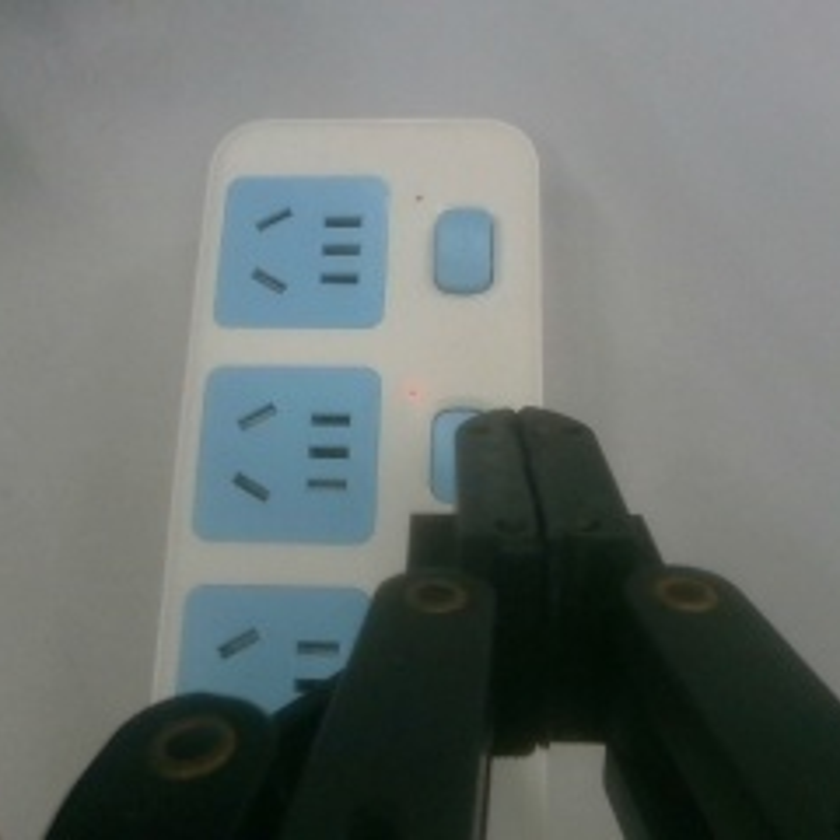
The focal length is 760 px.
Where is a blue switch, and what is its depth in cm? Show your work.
Position in the image: (463, 225)
Edge pixels: (435, 250), (491, 250)
Size in the image = 491 - 435 = 56 px
Physical size ≈ 1.1 cm
Depth = focal length * physical size / size in the image = 760 * 1.1 / 56 = 14.9 cm
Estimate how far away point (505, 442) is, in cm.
10.1
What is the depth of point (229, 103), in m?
0.198
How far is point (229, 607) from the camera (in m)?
0.138
